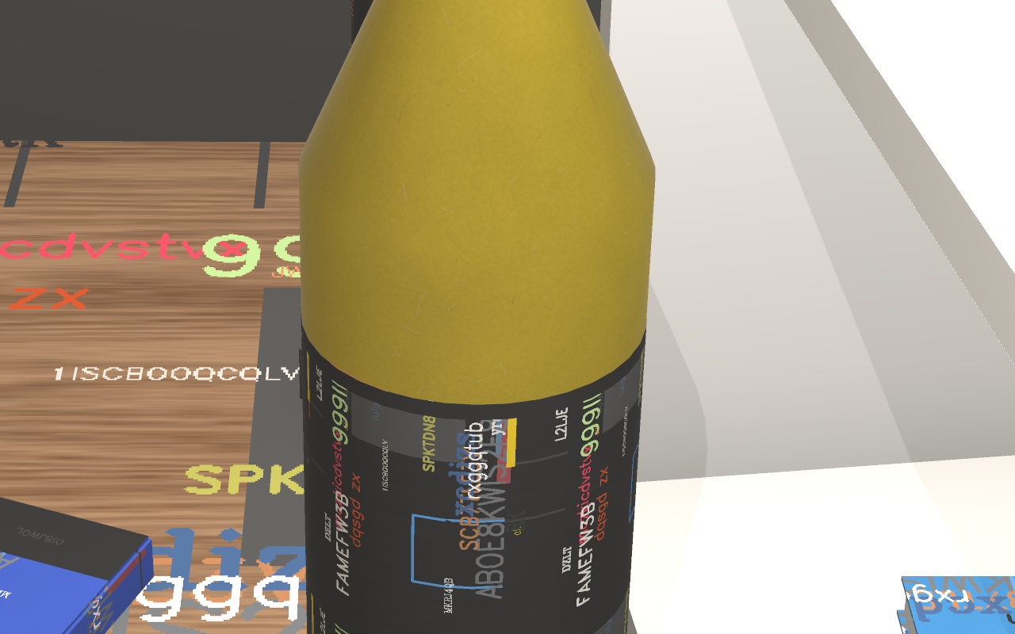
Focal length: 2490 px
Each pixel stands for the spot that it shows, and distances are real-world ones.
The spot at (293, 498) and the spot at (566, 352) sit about 0.246 meters from each other.
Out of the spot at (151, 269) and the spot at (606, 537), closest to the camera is the spot at (606, 537).
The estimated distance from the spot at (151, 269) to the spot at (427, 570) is 0.346 meters.
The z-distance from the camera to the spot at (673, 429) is 0.726 meters.
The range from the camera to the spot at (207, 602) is 0.700 meters.
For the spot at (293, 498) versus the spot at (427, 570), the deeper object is the spot at (293, 498).
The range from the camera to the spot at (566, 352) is 0.515 meters.
